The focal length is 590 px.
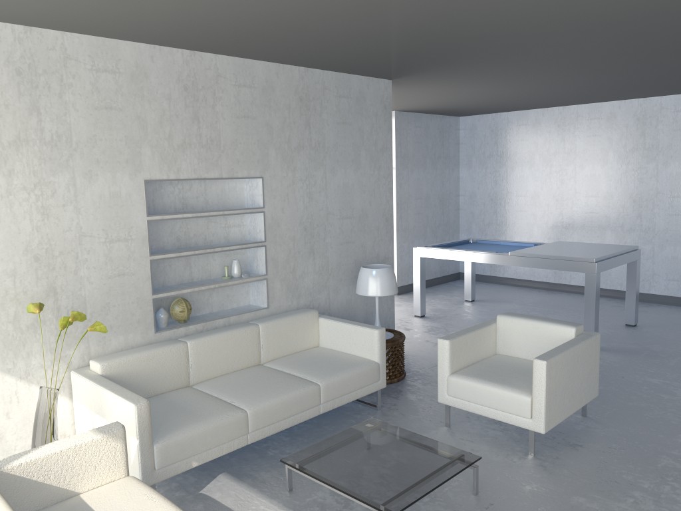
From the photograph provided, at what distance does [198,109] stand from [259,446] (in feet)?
7.28

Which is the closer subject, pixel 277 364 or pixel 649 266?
pixel 277 364

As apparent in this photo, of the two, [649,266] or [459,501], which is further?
[649,266]

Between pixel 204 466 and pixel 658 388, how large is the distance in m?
3.38

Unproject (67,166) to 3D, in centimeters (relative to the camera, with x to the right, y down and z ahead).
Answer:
(-155, -50, 335)

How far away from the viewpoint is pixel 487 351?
13.6 feet

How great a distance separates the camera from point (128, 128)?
11.7 feet

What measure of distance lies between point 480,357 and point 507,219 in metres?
4.87

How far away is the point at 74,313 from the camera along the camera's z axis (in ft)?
10.2

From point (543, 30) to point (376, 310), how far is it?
240cm

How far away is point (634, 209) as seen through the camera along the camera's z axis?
24.1ft

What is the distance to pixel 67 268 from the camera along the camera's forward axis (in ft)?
11.1

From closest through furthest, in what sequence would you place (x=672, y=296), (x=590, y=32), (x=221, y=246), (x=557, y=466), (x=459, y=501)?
(x=459, y=501)
(x=557, y=466)
(x=590, y=32)
(x=221, y=246)
(x=672, y=296)

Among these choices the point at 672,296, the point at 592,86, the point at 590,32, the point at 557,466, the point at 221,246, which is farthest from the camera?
the point at 672,296

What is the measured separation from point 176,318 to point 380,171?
2251 mm

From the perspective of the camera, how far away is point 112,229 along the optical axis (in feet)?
11.7

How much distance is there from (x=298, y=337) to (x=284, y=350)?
0.16 metres

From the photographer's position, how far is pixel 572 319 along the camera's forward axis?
6.61 m

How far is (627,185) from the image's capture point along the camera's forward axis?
24.2 feet

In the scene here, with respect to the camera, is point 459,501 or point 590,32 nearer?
point 459,501

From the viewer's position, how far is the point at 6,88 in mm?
3095

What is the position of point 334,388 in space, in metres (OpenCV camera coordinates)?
(-0.04, 0.86, 3.82)

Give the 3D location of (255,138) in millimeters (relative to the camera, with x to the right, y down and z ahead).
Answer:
(-617, -842, 4257)
